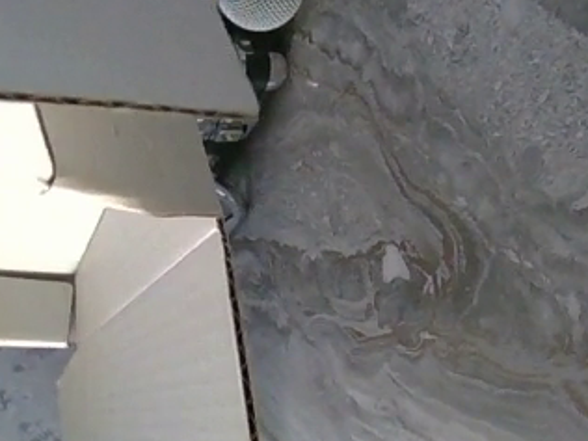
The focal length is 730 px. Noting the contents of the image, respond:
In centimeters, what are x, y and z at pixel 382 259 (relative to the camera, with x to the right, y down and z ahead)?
(4.2, 1.9, 35.0)

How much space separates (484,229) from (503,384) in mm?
59

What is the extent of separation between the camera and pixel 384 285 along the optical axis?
0.350 metres

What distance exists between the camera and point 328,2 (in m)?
0.377

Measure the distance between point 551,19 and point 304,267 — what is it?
0.215 meters

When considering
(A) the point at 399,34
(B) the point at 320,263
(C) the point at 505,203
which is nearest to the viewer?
(C) the point at 505,203

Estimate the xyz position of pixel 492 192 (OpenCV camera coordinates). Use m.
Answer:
(0.075, -0.010, 0.279)

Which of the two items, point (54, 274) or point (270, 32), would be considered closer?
point (54, 274)

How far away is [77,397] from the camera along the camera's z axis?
0.275 m

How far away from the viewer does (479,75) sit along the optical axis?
0.921 ft

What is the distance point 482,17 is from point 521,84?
0.033 metres

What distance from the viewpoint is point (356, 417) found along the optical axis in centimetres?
37.9

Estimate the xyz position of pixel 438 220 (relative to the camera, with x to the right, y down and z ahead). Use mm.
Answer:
(60, 0, 310)

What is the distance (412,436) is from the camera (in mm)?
336

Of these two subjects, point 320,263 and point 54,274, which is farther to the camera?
point 320,263

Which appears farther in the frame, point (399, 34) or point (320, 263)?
point (320, 263)

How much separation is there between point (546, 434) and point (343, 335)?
142 millimetres

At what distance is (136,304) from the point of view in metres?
0.182

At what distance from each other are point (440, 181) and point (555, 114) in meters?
0.067

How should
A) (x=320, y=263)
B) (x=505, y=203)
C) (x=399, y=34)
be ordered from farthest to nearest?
(x=320, y=263) > (x=399, y=34) > (x=505, y=203)

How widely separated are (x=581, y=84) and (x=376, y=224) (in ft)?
0.436

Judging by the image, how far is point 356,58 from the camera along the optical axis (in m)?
0.359

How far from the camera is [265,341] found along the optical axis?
48.0 centimetres
